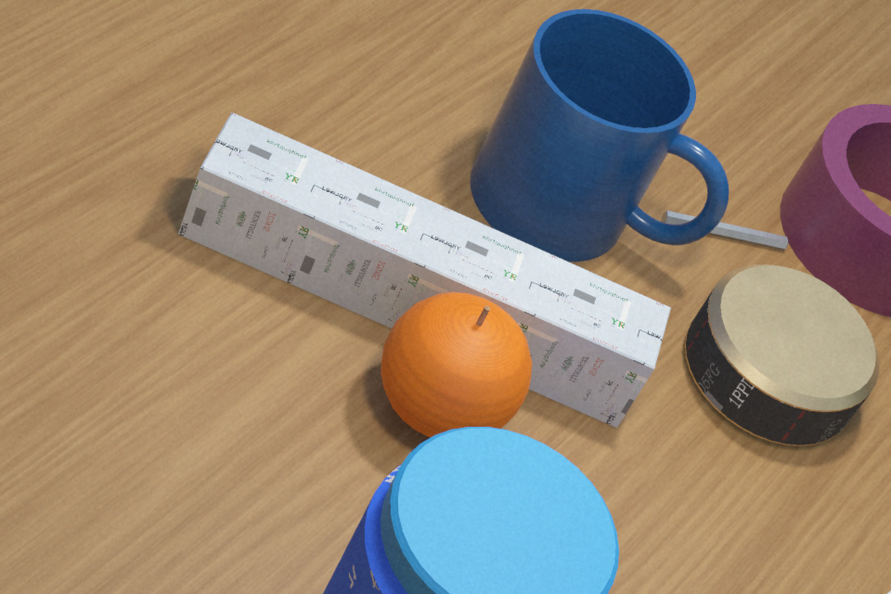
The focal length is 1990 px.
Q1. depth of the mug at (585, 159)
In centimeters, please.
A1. 88.5 cm.

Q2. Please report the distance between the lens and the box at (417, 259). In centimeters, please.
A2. 84.2 cm.

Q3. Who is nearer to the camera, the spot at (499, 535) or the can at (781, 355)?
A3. The spot at (499, 535).

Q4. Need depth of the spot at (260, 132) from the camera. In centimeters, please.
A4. 86.1 cm.

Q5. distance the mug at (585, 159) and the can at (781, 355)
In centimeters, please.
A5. 12.4 cm.

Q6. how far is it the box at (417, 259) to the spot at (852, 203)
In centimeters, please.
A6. 23.7 cm.

